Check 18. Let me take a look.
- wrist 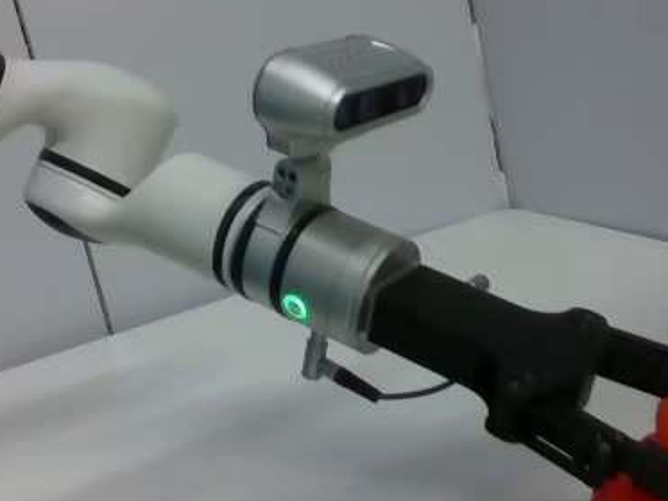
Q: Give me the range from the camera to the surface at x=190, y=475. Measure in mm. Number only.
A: 639
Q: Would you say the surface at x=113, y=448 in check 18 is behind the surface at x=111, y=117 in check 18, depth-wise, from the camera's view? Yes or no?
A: Yes
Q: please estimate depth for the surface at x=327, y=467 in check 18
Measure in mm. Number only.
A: 610
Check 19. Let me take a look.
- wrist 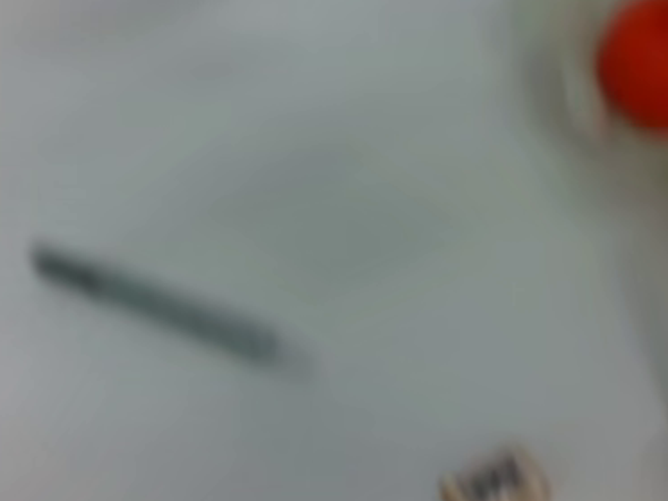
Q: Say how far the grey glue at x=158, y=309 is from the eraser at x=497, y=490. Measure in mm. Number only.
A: 161
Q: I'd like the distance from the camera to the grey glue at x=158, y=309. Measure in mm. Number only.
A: 455
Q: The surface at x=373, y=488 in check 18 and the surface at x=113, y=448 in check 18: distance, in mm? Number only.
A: 204
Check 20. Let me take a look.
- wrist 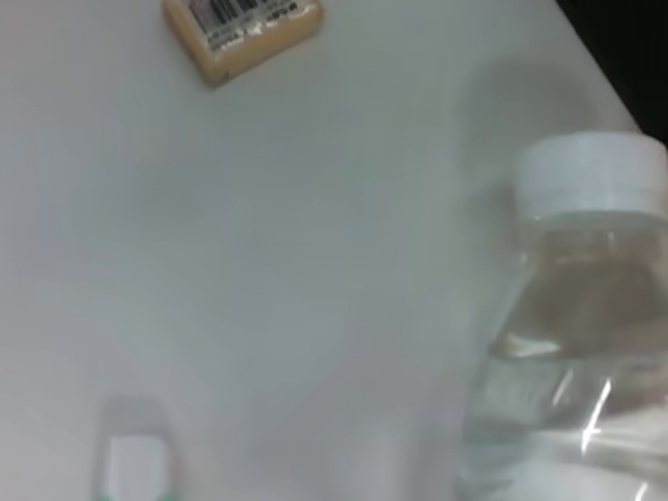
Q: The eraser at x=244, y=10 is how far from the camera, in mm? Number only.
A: 247
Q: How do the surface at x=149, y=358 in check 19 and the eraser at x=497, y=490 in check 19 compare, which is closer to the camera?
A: eraser at x=497, y=490 in check 19
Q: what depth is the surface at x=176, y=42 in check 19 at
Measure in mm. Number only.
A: 567
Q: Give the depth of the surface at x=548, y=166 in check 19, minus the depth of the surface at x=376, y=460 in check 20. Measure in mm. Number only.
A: 244
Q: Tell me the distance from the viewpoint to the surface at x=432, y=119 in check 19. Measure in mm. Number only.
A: 514
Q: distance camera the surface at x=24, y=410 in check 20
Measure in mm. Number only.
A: 238
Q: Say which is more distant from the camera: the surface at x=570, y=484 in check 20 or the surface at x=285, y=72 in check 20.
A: surface at x=285, y=72 in check 20
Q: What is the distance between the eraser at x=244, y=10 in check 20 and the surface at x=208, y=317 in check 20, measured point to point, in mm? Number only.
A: 71
